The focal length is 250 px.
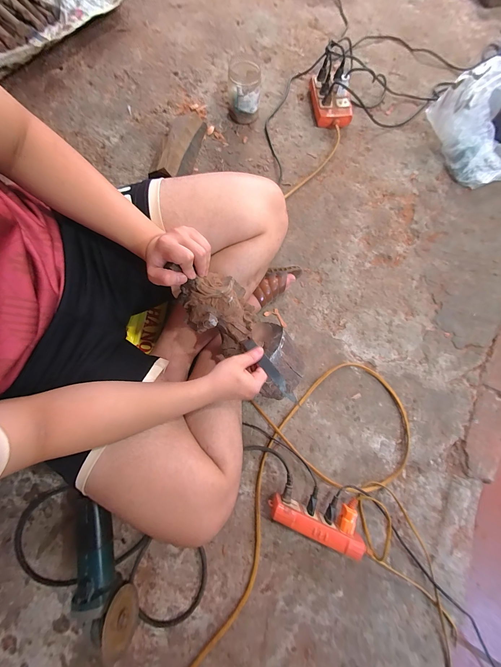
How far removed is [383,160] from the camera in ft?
2.508

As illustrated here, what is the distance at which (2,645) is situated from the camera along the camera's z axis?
0.481 meters

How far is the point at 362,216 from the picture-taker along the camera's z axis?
0.724 meters

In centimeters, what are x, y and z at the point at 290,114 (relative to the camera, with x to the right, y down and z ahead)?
(12.2, -67.2, 78.0)

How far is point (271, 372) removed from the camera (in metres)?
0.427

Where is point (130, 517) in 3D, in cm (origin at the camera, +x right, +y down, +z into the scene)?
(-18.5, 28.3, 39.0)

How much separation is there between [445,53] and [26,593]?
184.4cm

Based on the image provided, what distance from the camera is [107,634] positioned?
0.426 metres

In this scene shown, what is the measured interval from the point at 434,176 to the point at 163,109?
0.824 m

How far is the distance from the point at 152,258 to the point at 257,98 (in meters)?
0.665

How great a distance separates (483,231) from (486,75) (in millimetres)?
380

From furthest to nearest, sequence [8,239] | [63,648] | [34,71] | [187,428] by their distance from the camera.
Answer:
[34,71], [63,648], [187,428], [8,239]

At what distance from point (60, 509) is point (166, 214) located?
64.3 centimetres

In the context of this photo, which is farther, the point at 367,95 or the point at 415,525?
the point at 367,95

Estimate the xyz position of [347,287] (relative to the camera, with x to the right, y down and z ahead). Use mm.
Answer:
(262, -126, 688)

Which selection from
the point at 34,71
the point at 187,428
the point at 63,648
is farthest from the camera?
the point at 34,71

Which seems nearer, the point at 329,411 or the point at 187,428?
the point at 187,428

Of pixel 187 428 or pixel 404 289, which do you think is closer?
pixel 187 428

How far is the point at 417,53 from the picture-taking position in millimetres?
851

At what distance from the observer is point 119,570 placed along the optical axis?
1.692 ft

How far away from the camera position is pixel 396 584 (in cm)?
52.1

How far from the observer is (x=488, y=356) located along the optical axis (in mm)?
632

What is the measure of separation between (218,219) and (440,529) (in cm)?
78.3
